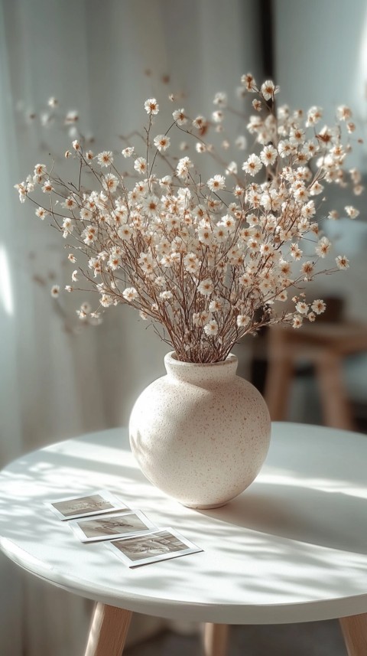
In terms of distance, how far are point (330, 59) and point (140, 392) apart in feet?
3.62

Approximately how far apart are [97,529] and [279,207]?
56 centimetres

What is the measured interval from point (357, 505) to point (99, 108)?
3.86 ft

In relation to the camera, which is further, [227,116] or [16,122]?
[227,116]

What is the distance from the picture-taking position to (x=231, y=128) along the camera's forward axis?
2297 millimetres

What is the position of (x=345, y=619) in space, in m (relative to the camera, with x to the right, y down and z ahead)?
(0.26, 0.47, 1.23)

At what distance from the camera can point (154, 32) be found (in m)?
2.00

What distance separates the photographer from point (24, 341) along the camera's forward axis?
180 centimetres

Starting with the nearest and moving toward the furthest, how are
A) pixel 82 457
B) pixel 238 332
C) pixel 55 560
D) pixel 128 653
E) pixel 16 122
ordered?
pixel 55 560
pixel 238 332
pixel 82 457
pixel 16 122
pixel 128 653

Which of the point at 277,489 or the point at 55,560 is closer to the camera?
the point at 55,560

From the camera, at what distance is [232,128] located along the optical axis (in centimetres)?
230

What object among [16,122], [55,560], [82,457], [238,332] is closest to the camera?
[55,560]

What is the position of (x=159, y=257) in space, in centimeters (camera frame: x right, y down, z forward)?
(-4, -11, 122)

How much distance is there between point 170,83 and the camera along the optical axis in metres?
2.08

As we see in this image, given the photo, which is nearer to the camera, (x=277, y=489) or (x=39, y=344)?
(x=277, y=489)

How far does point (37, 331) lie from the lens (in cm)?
181

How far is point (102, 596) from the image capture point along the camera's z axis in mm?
947

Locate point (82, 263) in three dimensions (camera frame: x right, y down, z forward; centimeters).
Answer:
(-26, -16, 192)

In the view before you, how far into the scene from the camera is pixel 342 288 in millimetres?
2242

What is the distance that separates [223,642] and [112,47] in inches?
56.5

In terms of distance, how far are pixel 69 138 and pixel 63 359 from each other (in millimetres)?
534

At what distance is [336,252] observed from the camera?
2.21 metres

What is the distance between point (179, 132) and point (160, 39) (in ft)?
0.82
